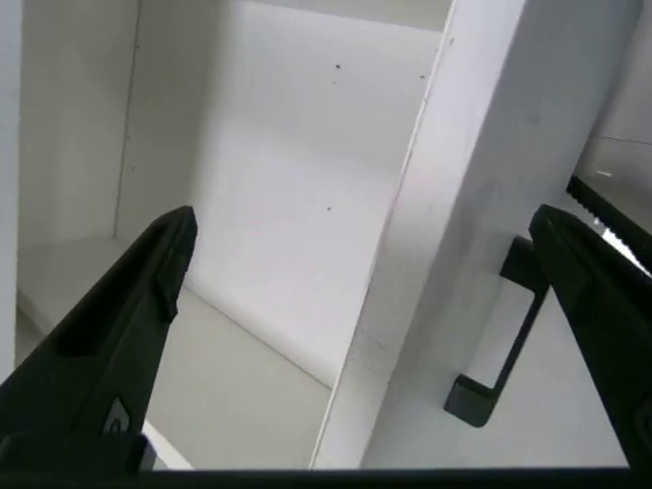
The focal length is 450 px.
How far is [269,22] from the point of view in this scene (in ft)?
1.258

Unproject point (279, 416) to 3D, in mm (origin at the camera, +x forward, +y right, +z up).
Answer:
(355, -37, -138)

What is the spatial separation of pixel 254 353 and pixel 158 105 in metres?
0.279

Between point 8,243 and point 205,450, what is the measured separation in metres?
0.190

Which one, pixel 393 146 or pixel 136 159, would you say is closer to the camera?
pixel 393 146

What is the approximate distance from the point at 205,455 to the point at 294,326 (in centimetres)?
14.1

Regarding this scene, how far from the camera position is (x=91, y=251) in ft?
1.641

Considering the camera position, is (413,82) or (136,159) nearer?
(413,82)

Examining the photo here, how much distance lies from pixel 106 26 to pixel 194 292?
0.283 metres

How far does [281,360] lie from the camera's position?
41.8 cm

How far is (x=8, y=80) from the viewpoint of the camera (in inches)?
10.25

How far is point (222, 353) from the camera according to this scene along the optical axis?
409mm

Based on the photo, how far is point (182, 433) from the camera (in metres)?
0.320

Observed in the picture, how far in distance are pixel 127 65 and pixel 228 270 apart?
24.3 cm

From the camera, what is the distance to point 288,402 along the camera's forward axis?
37.1 centimetres

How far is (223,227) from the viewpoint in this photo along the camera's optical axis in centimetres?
45.2

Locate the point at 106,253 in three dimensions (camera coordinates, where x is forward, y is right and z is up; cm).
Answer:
(50.3, -24.6, -1.0)

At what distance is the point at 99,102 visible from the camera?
1.566ft

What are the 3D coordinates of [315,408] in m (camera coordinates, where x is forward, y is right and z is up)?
(0.373, -0.008, -0.138)

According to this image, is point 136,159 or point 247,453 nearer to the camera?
point 247,453

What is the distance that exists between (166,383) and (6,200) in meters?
0.177
